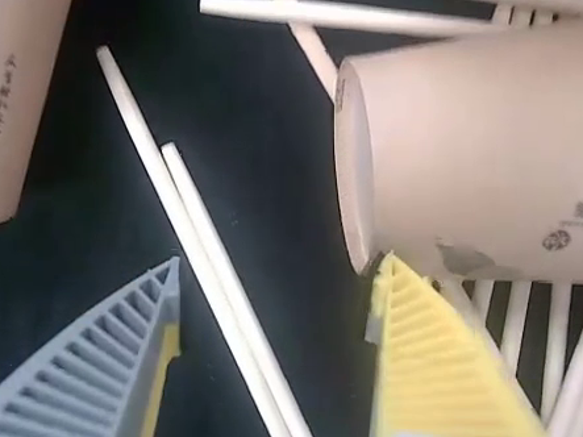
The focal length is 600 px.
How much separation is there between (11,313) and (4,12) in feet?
0.308

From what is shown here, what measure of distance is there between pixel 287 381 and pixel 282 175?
63 mm

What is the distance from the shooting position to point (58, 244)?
0.184m

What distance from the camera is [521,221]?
12.5 cm

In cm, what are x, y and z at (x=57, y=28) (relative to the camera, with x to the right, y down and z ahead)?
(-6.3, -5.1, 15.6)

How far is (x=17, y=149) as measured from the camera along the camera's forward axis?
0.157 m

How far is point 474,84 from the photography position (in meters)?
0.121

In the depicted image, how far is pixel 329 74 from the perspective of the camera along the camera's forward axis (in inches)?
7.24

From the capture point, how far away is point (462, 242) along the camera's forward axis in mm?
130

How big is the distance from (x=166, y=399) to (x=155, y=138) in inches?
3.19

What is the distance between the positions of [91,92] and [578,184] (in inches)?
5.42

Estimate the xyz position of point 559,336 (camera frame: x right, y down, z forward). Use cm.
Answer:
(8.1, 3.6, 19.1)

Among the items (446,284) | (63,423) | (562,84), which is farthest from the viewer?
(446,284)

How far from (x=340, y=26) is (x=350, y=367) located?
10.6cm

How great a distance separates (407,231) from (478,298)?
71mm

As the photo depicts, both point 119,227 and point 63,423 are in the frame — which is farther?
point 119,227

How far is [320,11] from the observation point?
0.181 m

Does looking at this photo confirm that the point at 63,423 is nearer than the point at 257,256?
Yes

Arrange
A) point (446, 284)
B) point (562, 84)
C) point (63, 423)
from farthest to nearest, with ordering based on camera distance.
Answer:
point (446, 284)
point (562, 84)
point (63, 423)

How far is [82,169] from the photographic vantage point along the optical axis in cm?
18.4

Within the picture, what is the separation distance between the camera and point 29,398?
0.290 ft

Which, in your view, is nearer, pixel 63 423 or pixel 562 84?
pixel 63 423

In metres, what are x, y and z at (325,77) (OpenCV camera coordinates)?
(0.011, -0.044, 0.184)
